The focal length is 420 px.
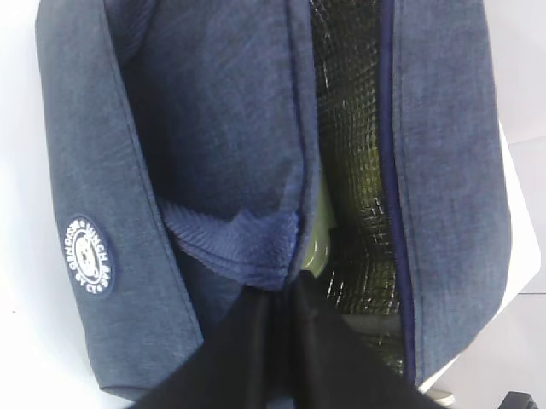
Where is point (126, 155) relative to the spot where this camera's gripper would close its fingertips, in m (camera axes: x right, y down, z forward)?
(-0.047, -0.043, 0.008)

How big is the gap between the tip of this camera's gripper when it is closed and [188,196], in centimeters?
4.4

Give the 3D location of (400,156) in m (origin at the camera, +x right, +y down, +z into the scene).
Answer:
(0.035, -0.009, 0.115)

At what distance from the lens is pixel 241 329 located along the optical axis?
86 mm

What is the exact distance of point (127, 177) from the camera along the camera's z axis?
0.131 meters

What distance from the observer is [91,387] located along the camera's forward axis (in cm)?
21.5

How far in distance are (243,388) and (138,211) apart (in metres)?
0.078

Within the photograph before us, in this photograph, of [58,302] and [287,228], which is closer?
[287,228]

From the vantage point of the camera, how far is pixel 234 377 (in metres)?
0.070

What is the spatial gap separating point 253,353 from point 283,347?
0.87 inches

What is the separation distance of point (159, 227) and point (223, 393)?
0.068 metres

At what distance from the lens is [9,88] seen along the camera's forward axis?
211 mm

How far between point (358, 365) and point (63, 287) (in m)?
0.187

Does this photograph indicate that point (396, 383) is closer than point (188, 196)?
Yes

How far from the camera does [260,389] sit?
68mm

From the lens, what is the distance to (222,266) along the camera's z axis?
0.109 m

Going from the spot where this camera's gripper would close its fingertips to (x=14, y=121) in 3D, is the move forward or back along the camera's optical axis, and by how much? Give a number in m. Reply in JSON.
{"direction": "forward", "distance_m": 0.090}

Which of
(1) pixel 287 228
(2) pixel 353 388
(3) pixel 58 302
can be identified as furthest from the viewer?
(3) pixel 58 302

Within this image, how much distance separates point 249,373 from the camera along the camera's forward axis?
0.071m

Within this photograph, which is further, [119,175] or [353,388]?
[119,175]

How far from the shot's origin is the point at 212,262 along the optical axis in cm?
11.1

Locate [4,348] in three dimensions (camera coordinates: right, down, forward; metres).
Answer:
(-0.124, 0.073, 0.196)

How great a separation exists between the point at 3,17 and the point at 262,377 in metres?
0.228

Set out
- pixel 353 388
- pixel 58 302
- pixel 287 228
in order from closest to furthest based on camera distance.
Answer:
1. pixel 353 388
2. pixel 287 228
3. pixel 58 302

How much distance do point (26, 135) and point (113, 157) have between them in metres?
0.109

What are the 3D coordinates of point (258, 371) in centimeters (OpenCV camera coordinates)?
(-0.3, 3.1, 7.2)
